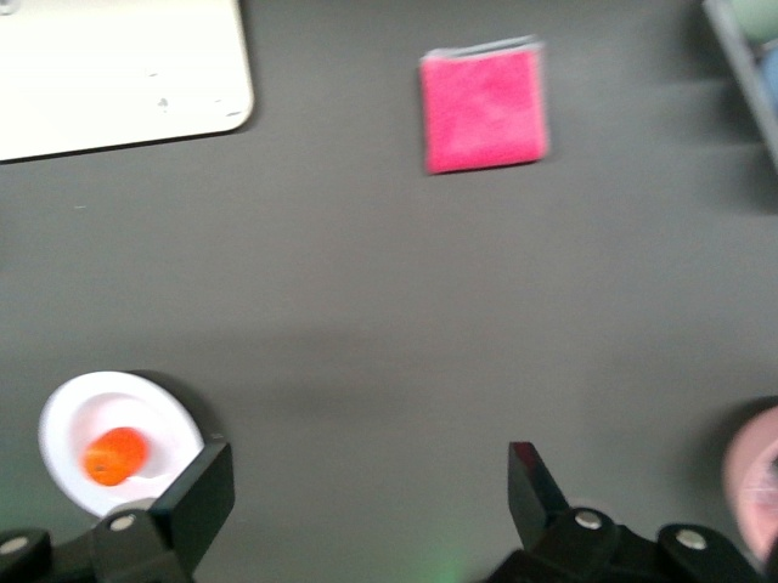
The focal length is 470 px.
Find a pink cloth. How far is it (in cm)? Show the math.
Pixel: (484, 112)
Edge pixels: (479, 46), (488, 167)
Span in the image = √((488 − 479)² + (167 − 46)²) = 121 px
True span ≈ 12.2 cm
Distance from the camera = focal length × true span / span in the image = 470 × 12.2 / 121 = 47.4 cm
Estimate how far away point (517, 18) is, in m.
0.47
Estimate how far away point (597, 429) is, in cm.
56.0
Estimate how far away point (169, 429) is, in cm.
59.5
